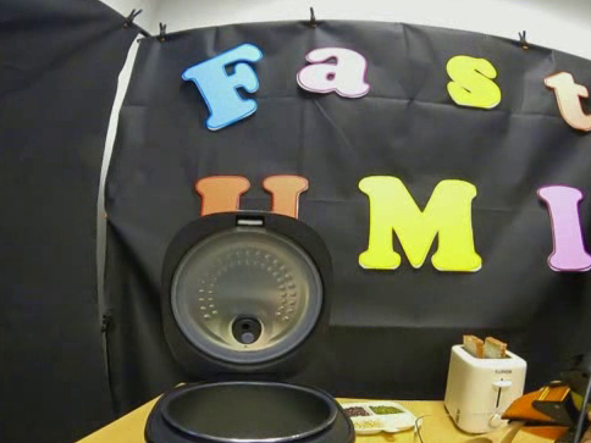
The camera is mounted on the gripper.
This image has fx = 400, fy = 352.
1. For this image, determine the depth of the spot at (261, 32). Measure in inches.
49.0
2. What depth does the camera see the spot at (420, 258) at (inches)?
40.8
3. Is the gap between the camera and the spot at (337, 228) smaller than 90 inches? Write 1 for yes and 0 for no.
1
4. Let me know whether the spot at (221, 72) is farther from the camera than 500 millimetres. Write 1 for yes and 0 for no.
1
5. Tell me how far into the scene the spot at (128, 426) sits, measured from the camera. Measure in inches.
22.5
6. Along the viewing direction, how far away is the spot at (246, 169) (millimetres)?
1145
